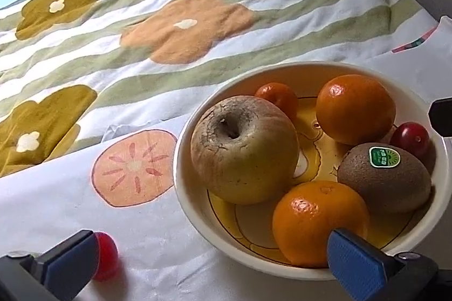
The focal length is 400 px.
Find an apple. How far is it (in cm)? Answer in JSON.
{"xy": [244, 148], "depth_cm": 24.8}
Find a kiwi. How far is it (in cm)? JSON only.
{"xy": [384, 178], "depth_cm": 24.0}
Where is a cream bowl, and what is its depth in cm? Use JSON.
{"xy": [444, 180], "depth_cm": 23.8}
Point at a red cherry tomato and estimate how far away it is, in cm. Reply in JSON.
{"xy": [411, 137], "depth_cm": 26.3}
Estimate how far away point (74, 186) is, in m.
0.340
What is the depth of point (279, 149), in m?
0.250
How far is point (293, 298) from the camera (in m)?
0.239
